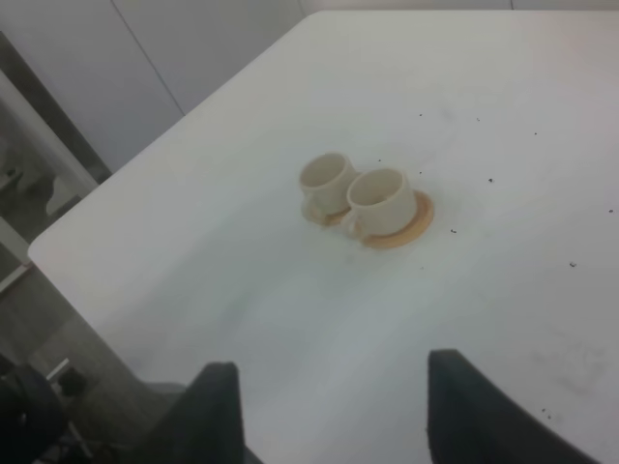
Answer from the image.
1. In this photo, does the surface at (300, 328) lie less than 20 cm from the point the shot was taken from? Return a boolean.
False
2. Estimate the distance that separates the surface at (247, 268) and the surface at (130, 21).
Roughly 129.2 cm
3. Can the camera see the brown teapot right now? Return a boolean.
False
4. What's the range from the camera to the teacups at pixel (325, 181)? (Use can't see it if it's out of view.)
Roughly 57.1 cm
